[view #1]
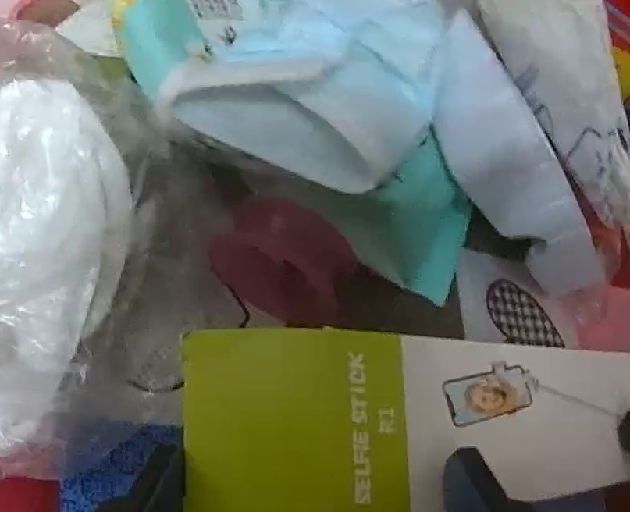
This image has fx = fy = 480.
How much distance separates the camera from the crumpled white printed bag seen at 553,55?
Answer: About 13.1 cm.
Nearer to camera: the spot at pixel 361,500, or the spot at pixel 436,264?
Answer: That's the spot at pixel 361,500.
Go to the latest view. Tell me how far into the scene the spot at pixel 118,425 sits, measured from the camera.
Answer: 13.1 cm or so.
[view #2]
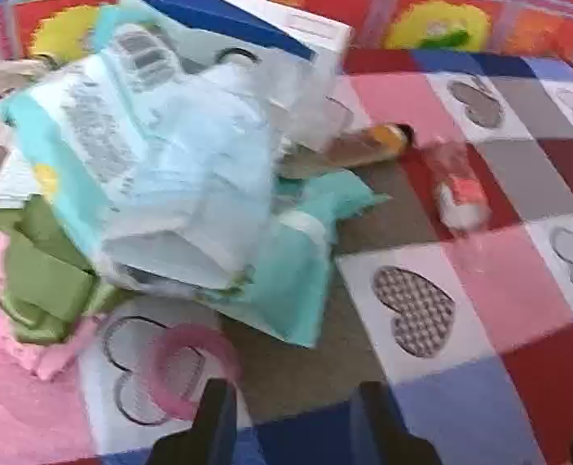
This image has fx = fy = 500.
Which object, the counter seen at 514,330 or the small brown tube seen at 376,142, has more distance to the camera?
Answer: The more distant is the small brown tube.
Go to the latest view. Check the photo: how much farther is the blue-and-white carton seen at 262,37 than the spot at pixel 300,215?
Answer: Depth difference is 5.5 cm.
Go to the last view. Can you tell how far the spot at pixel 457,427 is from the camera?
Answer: About 23.9 cm from the camera.
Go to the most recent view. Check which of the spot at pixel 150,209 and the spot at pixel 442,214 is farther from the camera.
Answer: the spot at pixel 442,214
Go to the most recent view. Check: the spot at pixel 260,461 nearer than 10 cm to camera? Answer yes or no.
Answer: no
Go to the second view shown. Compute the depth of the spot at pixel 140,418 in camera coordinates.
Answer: The spot at pixel 140,418 sits about 21.7 cm away.
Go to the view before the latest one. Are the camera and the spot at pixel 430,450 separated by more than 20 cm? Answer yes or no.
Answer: no
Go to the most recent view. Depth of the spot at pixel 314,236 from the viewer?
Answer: It's 22.7 cm away.
